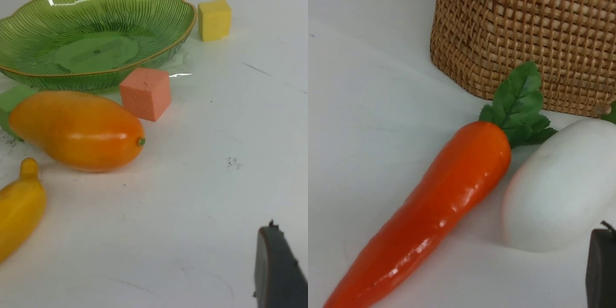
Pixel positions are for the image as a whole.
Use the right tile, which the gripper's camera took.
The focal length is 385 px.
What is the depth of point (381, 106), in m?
0.280
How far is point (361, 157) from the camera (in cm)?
24.2
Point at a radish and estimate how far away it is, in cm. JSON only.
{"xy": [567, 184], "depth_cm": 21.6}
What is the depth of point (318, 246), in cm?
19.5
